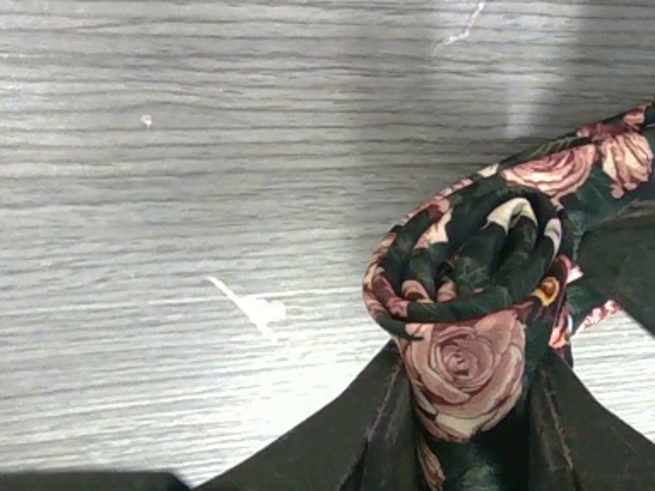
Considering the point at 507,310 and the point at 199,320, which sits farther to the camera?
the point at 199,320

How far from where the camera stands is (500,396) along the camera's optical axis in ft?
0.36

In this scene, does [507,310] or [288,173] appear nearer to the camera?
[507,310]

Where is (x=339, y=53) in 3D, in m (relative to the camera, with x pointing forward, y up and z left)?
(0.156, 0.039, -0.003)

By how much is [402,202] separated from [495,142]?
26 millimetres

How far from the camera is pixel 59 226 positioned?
17.0 centimetres

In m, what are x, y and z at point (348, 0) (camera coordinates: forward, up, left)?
(0.150, 0.049, -0.005)

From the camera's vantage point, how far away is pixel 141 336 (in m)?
0.19

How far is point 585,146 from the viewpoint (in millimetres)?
162

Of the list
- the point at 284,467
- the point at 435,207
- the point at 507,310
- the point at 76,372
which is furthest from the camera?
the point at 76,372

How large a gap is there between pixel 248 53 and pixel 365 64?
0.02 meters

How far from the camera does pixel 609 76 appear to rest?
0.16 metres

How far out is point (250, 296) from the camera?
184 mm

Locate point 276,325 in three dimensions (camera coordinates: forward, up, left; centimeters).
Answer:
(18.9, -2.0, 1.2)

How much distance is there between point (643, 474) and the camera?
0.07 meters

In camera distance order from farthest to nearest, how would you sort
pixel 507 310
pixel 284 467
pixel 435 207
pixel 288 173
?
pixel 288 173 → pixel 435 207 → pixel 507 310 → pixel 284 467

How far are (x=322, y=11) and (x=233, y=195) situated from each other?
4.5 cm

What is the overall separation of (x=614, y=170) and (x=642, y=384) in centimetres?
8.8

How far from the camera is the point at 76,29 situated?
150 mm

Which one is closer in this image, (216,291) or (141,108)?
(141,108)

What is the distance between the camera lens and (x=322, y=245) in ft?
0.58

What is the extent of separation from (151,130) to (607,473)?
0.12 meters

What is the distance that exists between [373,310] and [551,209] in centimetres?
4.1
